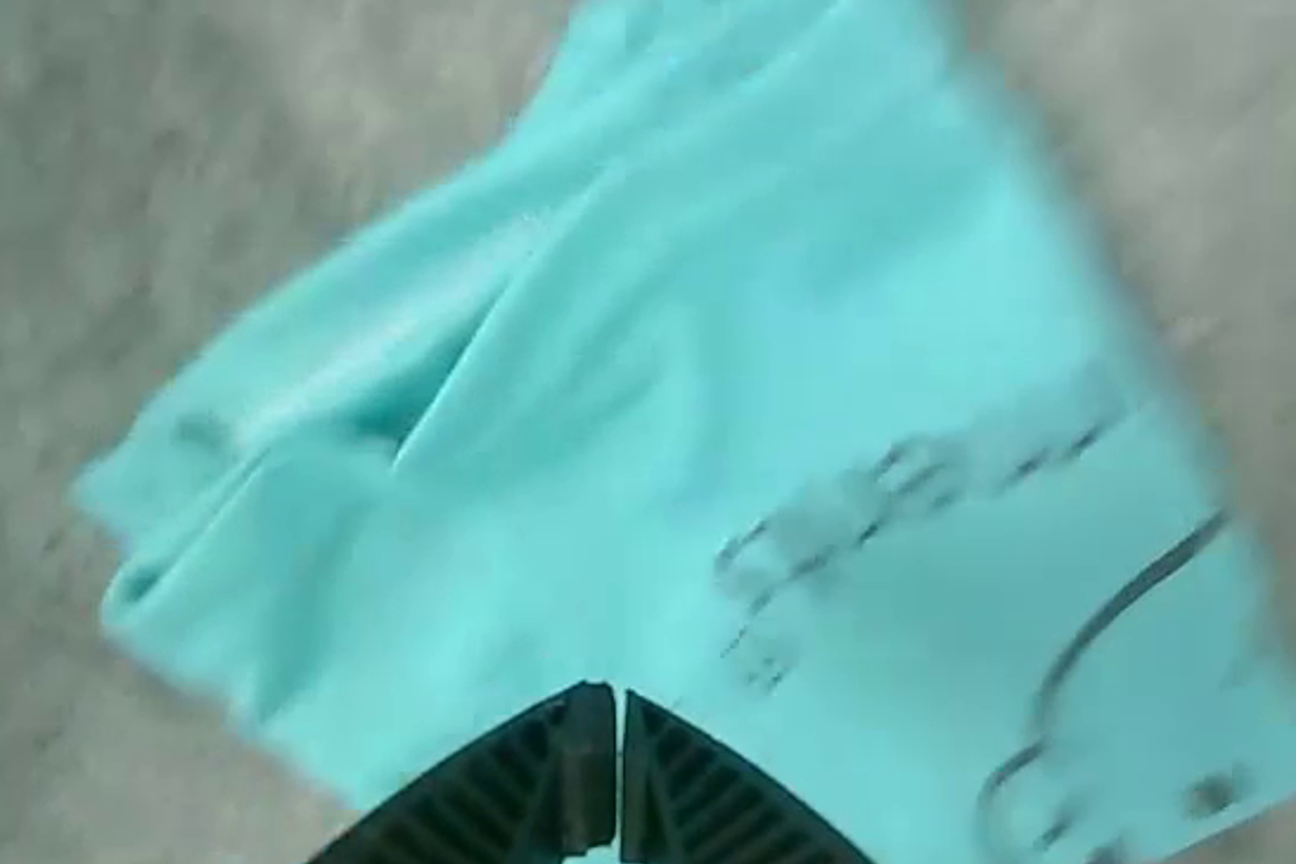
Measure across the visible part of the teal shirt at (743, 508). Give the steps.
Physical size ~ 16.6 cm
Opposite edges: (294, 764), (1121, 293)
Size in the image = sqrt((1121 - 294)**2 + (764 - 293)**2) = 952 px
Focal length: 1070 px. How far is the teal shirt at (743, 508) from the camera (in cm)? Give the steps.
Distance = focal length * physical size / size in the image = 1070 * 16.6 / 952 = 18.7 cm
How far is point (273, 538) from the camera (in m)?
0.18
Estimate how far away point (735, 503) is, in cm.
18.0
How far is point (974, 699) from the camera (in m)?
0.20
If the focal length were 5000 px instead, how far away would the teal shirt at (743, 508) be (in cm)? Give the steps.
Distance = focal length * physical size / size in the image = 5000 * 16.6 / 952 = 87.2 cm
